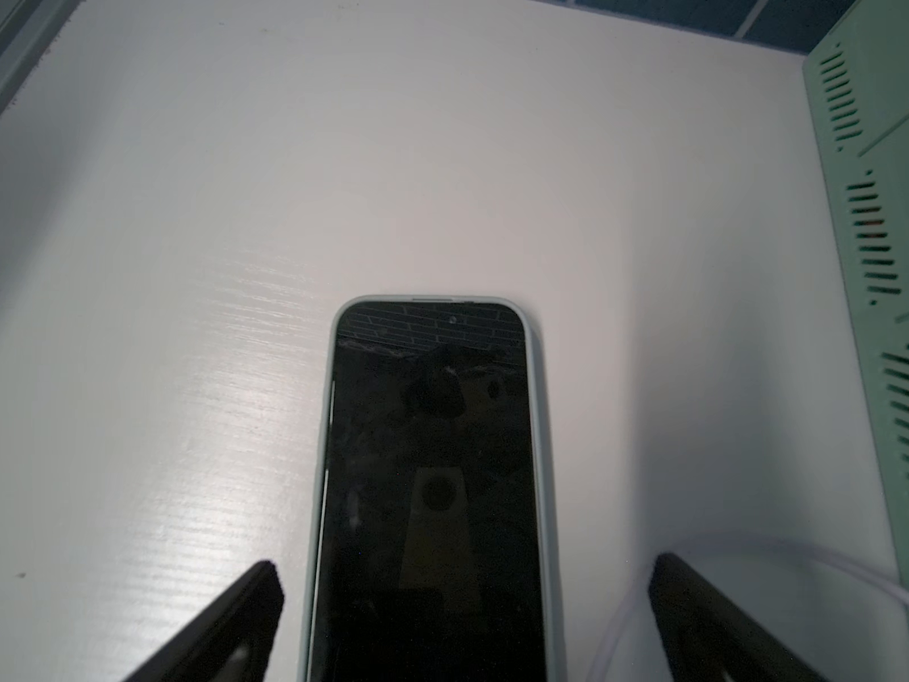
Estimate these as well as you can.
- From this vantage point, how far off is the phone at (x=429, y=595), in cm? Round it. Number only.
= 12
- Self-check: in my camera frame, up or down to aim at the phone at (x=429, y=595)?
= down
